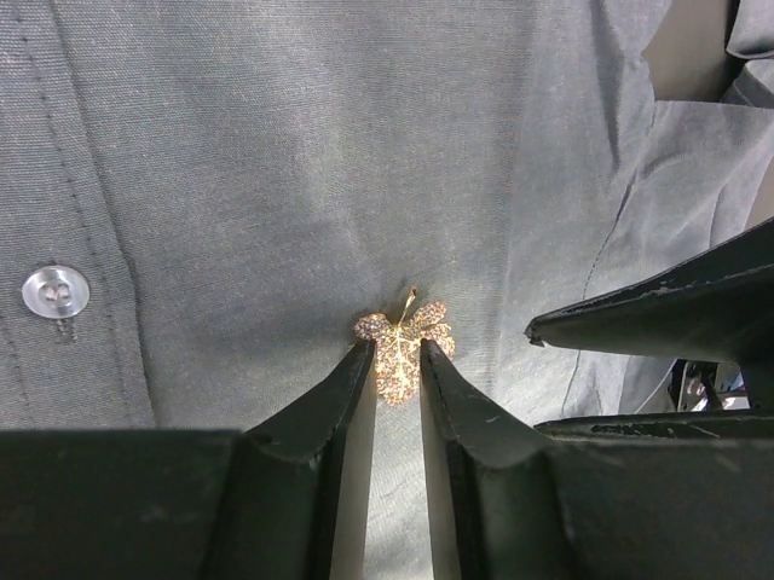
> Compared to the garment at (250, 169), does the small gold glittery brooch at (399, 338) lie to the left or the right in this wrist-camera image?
Right.
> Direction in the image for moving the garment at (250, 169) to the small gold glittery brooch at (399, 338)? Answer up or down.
Down.
